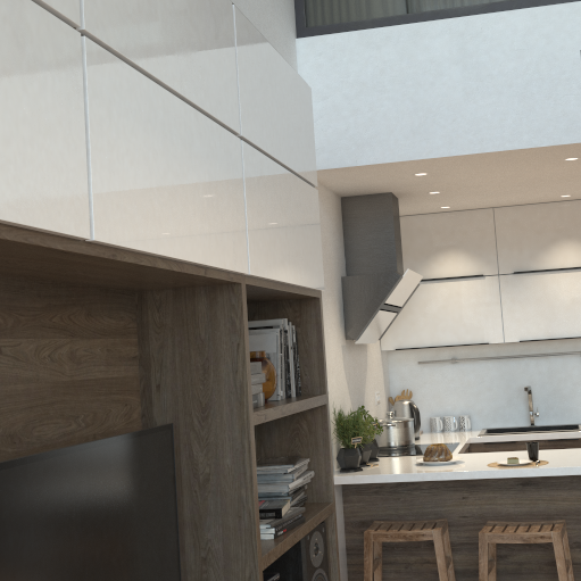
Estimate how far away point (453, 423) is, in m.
7.184
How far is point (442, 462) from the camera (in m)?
5.290
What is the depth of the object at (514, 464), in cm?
504.8
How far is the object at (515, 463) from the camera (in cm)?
501.4
